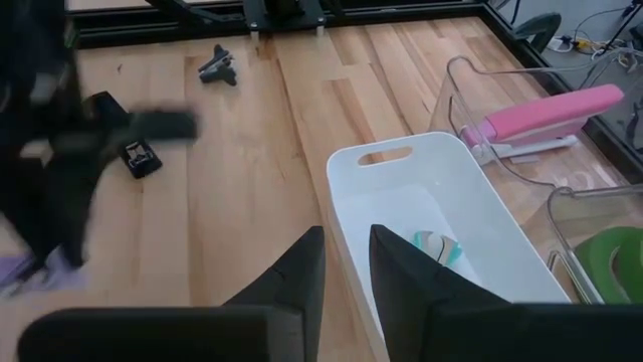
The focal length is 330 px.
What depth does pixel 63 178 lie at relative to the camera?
183mm

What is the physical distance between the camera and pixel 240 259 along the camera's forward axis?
0.318m

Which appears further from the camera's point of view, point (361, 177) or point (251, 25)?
point (251, 25)

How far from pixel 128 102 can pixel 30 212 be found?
0.286 meters

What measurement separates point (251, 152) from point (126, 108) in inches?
7.19

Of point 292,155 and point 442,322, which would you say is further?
point 292,155

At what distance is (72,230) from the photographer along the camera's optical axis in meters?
0.201

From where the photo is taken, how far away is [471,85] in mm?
487

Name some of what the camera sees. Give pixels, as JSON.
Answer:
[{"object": "white bin", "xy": [367, 162]}]

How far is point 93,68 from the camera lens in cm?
46.2

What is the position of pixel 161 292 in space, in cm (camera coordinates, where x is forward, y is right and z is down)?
(29.7, -14.4, 10.0)

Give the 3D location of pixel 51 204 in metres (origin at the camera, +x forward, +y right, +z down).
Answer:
(0.187, -0.155, 0.013)

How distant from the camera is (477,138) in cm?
29.2

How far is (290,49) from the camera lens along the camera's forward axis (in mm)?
510

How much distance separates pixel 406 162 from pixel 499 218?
10.2cm

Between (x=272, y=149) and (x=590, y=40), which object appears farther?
(x=590, y=40)

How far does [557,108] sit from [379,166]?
220 millimetres

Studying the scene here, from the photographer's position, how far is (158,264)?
0.310 m
